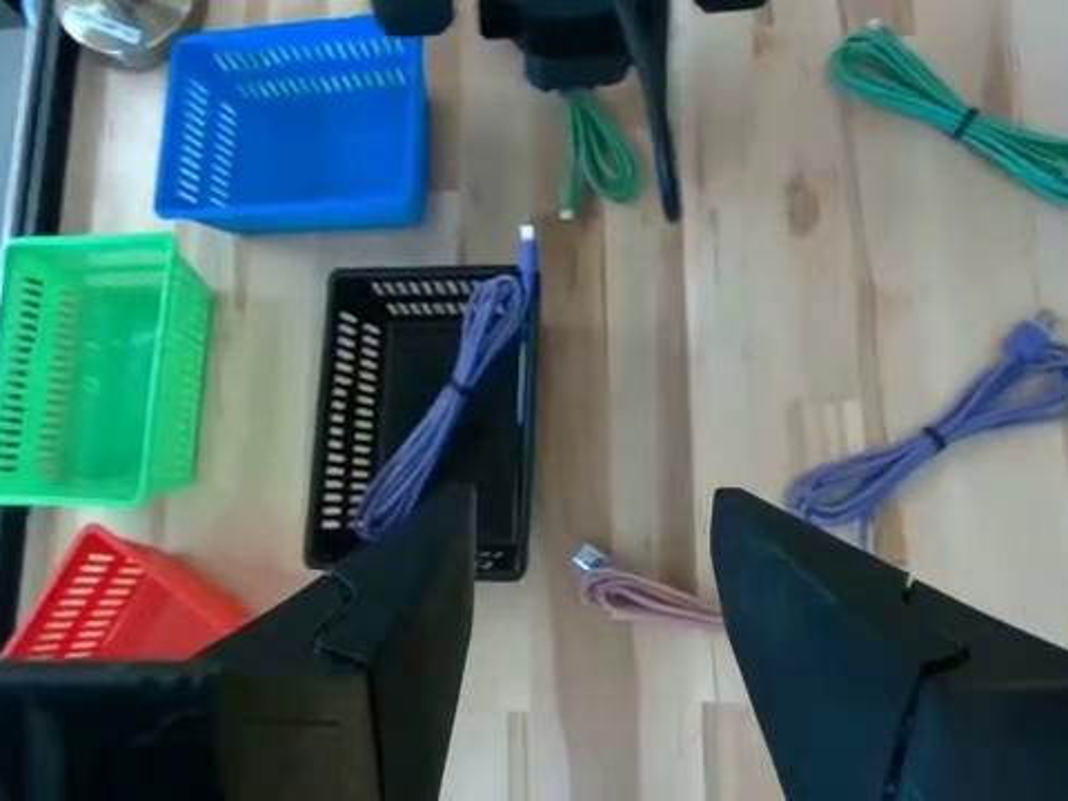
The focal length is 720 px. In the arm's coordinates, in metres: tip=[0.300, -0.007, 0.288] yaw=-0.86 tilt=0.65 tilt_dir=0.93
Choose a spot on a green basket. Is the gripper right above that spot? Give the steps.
Green basket: at (90, 408)
Where the gripper would land: (645, 592)
Offset right in the image ≈ -0.342 m
Offset up in the image ≈ 0.115 m
Image right, in the arm's axes = (cos(yaw), sin(yaw)) = (cos(-0.86), sin(-0.86)) = (0.652, -0.758)
Image up, in the arm's axes = (-sin(yaw), cos(yaw)) = (0.758, 0.652)
Move = offset right × image right + offset up × image up = -0.342 × (0.652, -0.758) + 0.115 × (0.758, 0.652) = (-0.136, 0.334) m
New position = tip + move = (0.300, -0.007) + (-0.136, 0.334) = (0.164, 0.327) m
Length of the move = √((-0.136)² + 0.334²) = 0.361 m
Lined up (within 0.02 m)? 0.361 ≥ 0.02, so no
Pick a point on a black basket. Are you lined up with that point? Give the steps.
Black basket: at (397, 308)
Where the gripper would land: (645, 592)
Offset right in the image ≈ -0.133 m
Offset up in the image ≈ 0.158 m
Image right, in the arm's axes = (cos(yaw), sin(yaw)) = (cos(-0.86), sin(-0.86)) = (0.652, -0.758)
Image up, in the arm's axes = (-sin(yaw), cos(yaw)) = (0.758, 0.652)
Move = offset right × image right + offset up × image up = -0.133 × (0.652, -0.758) + 0.158 × (0.758, 0.652) = (0.033, 0.204) m
New position = tip + move = (0.300, -0.007) + (0.033, 0.204) = (0.333, 0.197) m
Length of the move = √(0.033² + 0.204²) = 0.207 m
Lined up (within 0.02 m)? 0.207 ≥ 0.02, so no
